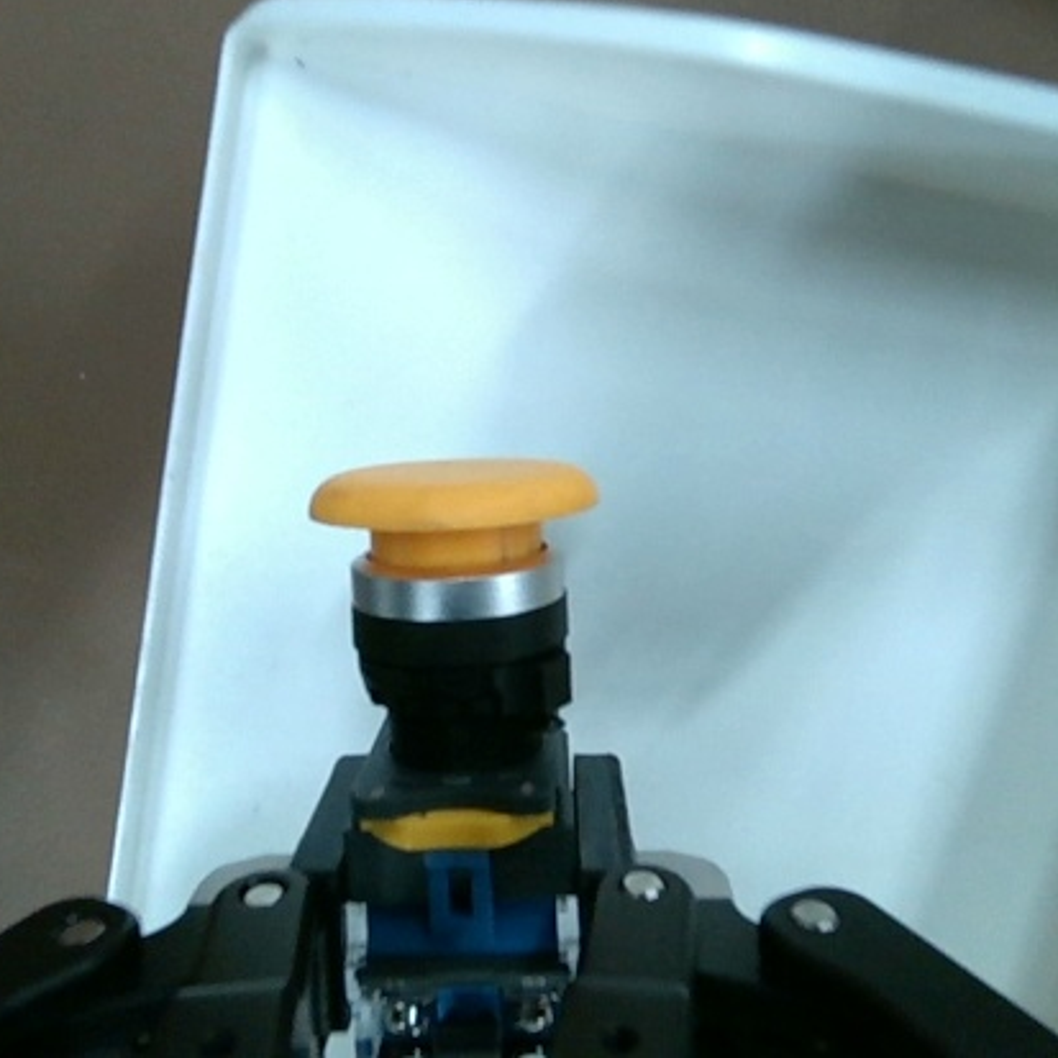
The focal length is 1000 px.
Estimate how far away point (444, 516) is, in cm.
12.7
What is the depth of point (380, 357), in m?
0.187
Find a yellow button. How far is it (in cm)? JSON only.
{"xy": [441, 518], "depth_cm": 12.7}
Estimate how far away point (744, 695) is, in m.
0.208
